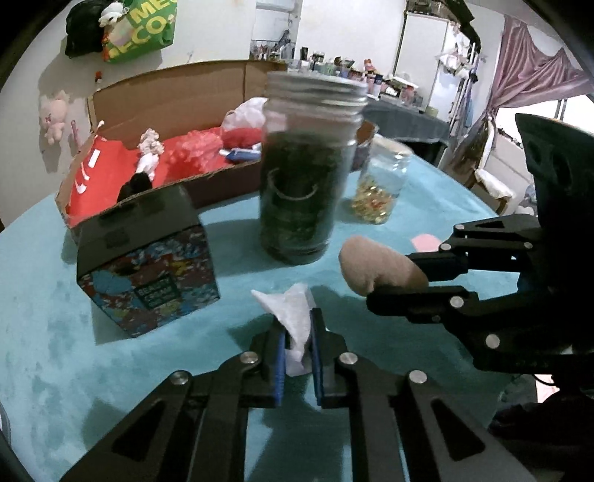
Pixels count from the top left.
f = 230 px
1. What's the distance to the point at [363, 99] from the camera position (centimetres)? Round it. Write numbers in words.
Nine centimetres.
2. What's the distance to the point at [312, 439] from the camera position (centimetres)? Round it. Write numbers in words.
Nine centimetres.
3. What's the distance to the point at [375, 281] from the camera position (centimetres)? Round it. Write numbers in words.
Eleven centimetres.
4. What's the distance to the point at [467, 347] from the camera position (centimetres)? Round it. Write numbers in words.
Seven centimetres.
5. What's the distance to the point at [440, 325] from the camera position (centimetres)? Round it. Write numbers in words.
Fourteen centimetres.
